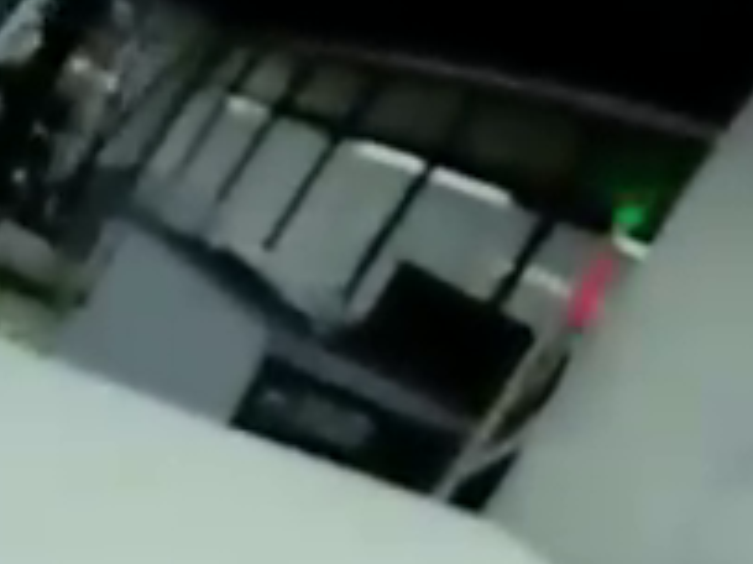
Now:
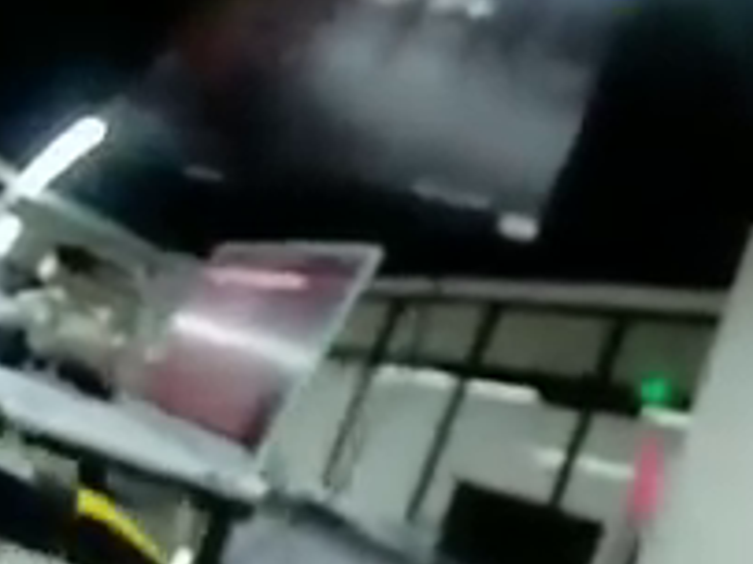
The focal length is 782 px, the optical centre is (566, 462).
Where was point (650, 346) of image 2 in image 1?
[625, 167]
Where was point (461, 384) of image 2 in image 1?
[427, 169]
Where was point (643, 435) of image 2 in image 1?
[597, 256]
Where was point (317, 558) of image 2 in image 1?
[212, 309]
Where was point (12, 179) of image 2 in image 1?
out of view
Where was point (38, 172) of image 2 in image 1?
out of view
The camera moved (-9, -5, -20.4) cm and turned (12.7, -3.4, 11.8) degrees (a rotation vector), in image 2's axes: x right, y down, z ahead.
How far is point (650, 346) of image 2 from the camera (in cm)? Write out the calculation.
Same point in image 1: (625, 167)
Lens distortion: too large to triangulate
Depth: about 329.9 cm
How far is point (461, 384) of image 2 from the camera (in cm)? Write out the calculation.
Same point in image 1: (427, 169)
Lens distortion: too large to triangulate
Depth: about 370.6 cm
